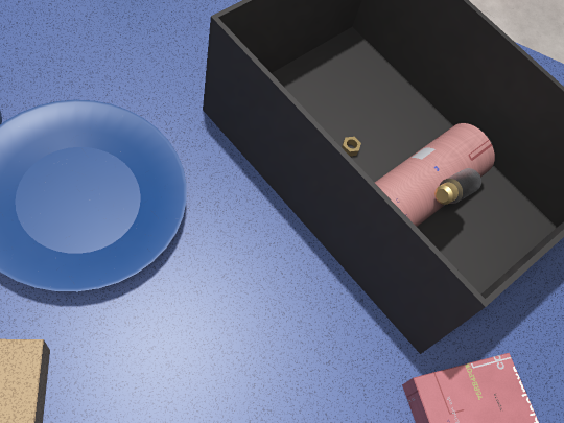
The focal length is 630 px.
The camera sees the plug located at (x=457, y=186) at a depth of 522 millimetres.
Of the two, the point at (x=408, y=108) and the point at (x=410, y=360), the farther is the point at (x=408, y=108).
The straight-line distance between the plug located at (x=457, y=186) and the point at (x=408, y=108) is 151 millimetres.
The nearer to the camera, of the point at (x=380, y=287) and the point at (x=421, y=34), is the point at (x=380, y=287).
Of the point at (x=348, y=80) and the point at (x=478, y=32), the one farther from the camera is the point at (x=348, y=80).
Seen from the camera, the point at (x=490, y=5) lies at a depth of 1684 millimetres.
The distance from the point at (x=478, y=32) to the point at (x=348, y=80) is 137 millimetres.
